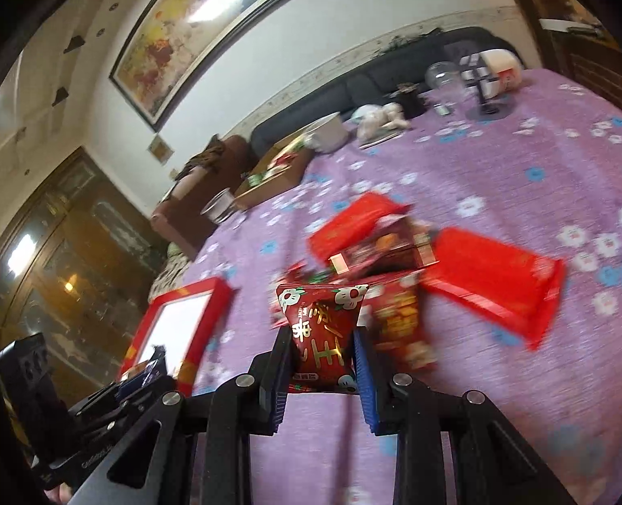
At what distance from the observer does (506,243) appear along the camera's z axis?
5.59 inches

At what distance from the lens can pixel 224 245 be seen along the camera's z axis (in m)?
0.47

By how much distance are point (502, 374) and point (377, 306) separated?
91 mm

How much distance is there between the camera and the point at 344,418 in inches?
5.22

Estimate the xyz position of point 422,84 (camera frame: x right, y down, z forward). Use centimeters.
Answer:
(56.4, -89.5, 98.7)

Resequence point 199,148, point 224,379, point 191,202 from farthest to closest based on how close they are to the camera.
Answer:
point 199,148, point 191,202, point 224,379

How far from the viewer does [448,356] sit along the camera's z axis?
0.404 ft

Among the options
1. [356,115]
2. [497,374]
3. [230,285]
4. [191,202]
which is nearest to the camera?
[497,374]

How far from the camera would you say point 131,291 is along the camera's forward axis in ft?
8.22

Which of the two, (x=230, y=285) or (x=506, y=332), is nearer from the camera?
(x=506, y=332)

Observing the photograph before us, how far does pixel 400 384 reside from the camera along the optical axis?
7.0cm

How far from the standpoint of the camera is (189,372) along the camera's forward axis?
0.24m

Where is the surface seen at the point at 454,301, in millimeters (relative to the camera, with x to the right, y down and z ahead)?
(96, 31, 145)

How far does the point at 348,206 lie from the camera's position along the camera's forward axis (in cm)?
27.3

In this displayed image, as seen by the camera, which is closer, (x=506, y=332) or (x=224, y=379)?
(x=506, y=332)

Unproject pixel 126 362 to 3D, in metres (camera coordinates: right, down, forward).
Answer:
(-0.366, 0.206, 0.353)

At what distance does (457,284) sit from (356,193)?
20.0 cm

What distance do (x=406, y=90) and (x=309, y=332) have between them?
47.1 cm

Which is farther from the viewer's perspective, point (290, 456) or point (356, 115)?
point (356, 115)

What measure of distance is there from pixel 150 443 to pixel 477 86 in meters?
0.48

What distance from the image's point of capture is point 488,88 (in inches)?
10.13

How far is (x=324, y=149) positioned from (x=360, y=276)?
1.267ft

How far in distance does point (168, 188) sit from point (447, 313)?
119.82 inches
